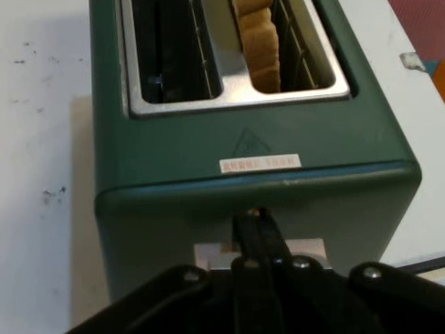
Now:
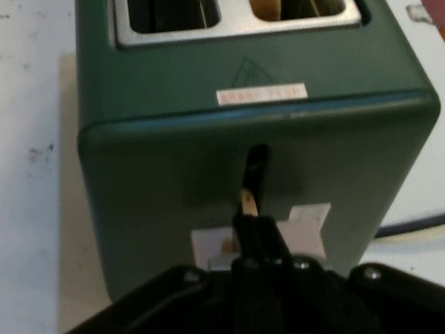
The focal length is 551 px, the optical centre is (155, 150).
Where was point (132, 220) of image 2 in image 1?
[142, 271]
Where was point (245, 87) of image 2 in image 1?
[245, 156]
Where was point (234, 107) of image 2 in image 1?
[235, 174]
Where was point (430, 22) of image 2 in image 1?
[423, 70]
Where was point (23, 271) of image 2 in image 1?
[36, 310]
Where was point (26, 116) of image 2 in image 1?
[39, 159]
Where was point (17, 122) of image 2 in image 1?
[32, 164]
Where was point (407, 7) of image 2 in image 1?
[401, 55]
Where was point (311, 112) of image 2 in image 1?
[304, 179]
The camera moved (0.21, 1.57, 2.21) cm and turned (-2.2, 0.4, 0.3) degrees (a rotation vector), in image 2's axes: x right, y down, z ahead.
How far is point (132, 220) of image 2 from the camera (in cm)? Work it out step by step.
Match in image 1: (142, 271)
Lens distortion: small
With the camera's turn undone = (142, 271) rotated by (2.2, -0.4, -0.3) degrees = (139, 249)
Shift in y = 249 - 220 = 29 px
Pixels from centre = 249 - 150 = 99 px
Depth = (focal length * move down - pixels from centre * move ahead) / shift = (551 * 1.57 - 99 * 2.21) / 29 = (865.07 - 218.79) / 29 = 646.28 / 29 = 22.3 cm
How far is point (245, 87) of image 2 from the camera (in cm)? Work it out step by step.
Match in image 1: (245, 156)
Lens distortion: small
With the camera's turn undone = (245, 156) rotated by (2.2, -0.4, -0.3) degrees = (241, 134)
Shift in y = 134 - 87 = 47 px
Pixels from centre = 134 - 150 = -16 px
Depth = (focal length * move down - pixels from centre * move ahead) / shift = (551 * 1.57 - (-16) * 2.21) / 47 = (865.07 - (-35.36)) / 47 = 900.43 / 47 = 19.2 cm
